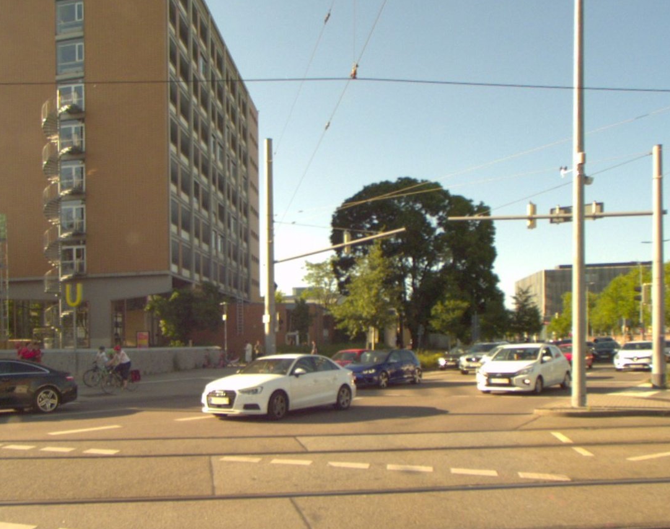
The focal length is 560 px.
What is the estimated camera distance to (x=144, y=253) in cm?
4699

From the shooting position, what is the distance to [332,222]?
7031cm

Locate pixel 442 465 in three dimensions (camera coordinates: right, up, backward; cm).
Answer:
(140, -276, -782)

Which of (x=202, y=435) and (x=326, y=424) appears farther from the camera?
(x=326, y=424)

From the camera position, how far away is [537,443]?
9.80 metres

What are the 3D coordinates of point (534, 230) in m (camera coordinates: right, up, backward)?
(6.39, 0.98, -21.00)

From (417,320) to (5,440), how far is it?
182 feet

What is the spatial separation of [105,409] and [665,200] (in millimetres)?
17611

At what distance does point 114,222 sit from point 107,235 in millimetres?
1322

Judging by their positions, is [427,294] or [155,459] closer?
[155,459]

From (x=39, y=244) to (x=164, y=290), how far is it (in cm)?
1259

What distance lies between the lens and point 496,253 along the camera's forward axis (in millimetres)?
61343

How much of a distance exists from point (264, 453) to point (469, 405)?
9.48 metres

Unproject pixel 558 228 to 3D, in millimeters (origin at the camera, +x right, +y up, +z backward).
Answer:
(7000, 1027, -20635)

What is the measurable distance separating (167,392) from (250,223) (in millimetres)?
53463

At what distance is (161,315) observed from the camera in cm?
5006

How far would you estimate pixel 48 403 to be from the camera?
1281cm

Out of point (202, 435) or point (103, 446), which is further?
point (202, 435)

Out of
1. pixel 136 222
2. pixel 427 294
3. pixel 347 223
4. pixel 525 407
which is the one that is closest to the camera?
pixel 525 407

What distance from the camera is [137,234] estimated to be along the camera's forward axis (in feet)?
155

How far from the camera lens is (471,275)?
61.0 meters

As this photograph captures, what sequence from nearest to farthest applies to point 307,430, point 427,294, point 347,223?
1. point 307,430
2. point 427,294
3. point 347,223

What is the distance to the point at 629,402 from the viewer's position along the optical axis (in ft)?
53.8
